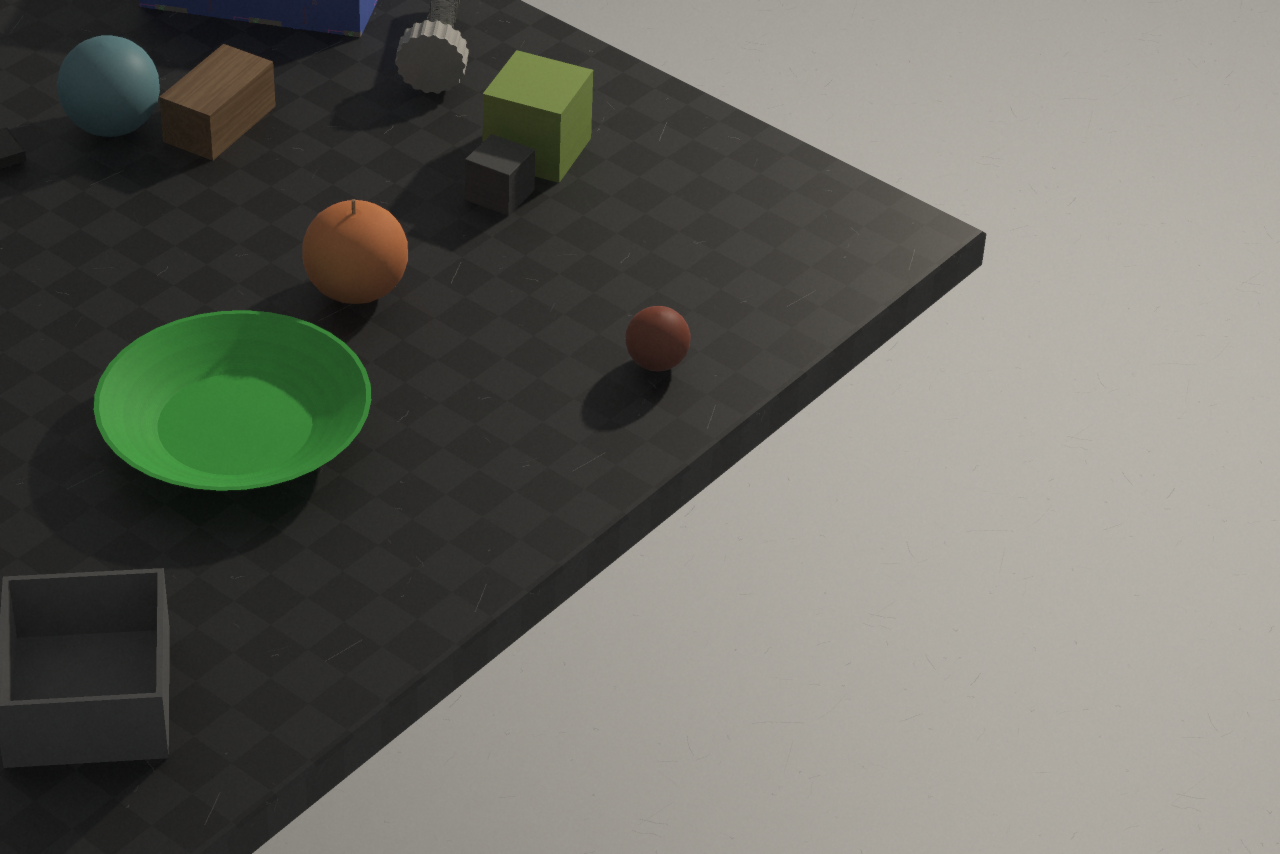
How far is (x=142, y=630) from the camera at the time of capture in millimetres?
1602

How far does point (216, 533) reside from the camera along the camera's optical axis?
5.467 feet

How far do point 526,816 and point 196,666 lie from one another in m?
0.929

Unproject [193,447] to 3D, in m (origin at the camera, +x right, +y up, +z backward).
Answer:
(-0.262, -0.012, -1.715)

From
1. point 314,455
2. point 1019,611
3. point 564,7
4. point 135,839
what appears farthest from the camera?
point 564,7

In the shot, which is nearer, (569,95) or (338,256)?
(338,256)

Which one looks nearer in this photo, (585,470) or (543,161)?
(585,470)

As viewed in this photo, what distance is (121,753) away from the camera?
60.26 inches

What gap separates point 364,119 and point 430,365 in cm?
26.2

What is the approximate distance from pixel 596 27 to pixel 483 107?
4.911 feet

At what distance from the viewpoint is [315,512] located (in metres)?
1.683

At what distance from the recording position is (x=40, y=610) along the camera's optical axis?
1583 mm

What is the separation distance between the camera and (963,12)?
344.1cm

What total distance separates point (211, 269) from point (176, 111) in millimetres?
136

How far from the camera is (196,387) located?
1.755 metres

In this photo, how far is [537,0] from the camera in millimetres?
3426

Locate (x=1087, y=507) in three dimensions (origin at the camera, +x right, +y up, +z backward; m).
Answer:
(0.429, -0.077, -2.802)
